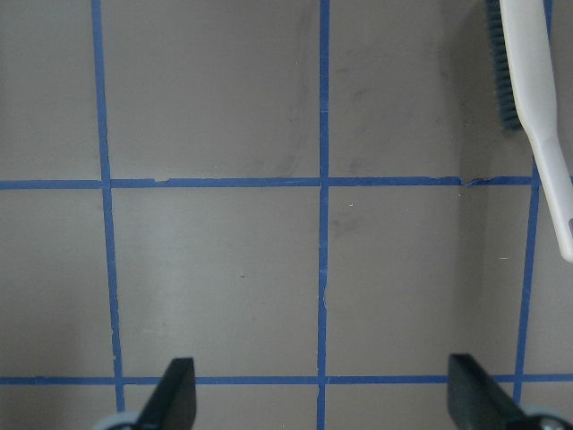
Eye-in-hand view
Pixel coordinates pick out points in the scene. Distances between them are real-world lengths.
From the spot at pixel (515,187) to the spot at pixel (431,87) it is 146 millimeters.
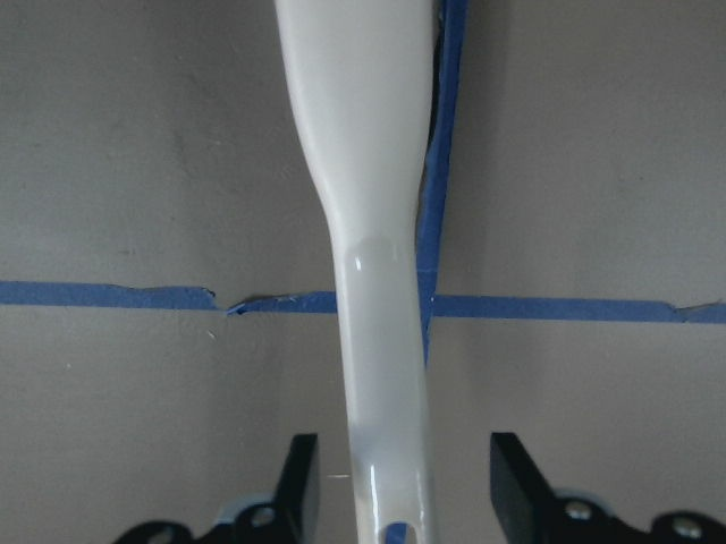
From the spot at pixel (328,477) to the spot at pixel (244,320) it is 89 millimeters.
